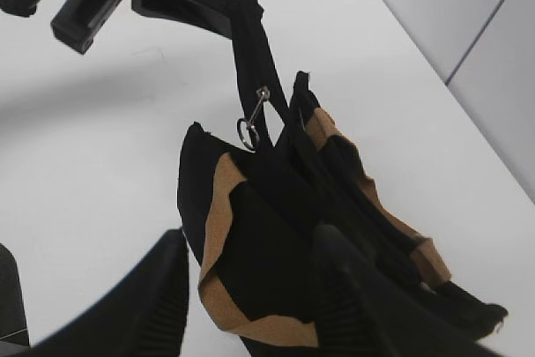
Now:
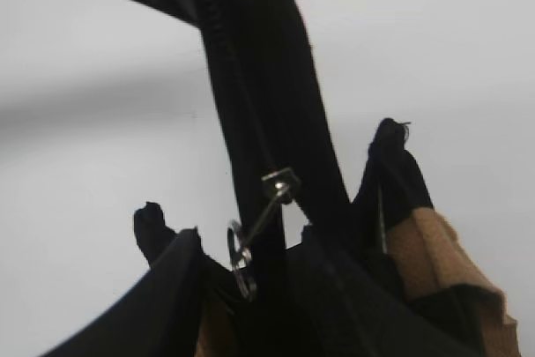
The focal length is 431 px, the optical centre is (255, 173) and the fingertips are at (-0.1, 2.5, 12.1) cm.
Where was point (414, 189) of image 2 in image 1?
[314, 102]
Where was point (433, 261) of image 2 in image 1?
[323, 128]
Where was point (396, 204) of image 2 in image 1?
[307, 110]
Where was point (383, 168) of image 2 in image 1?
[300, 94]
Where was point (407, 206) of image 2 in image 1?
[311, 108]
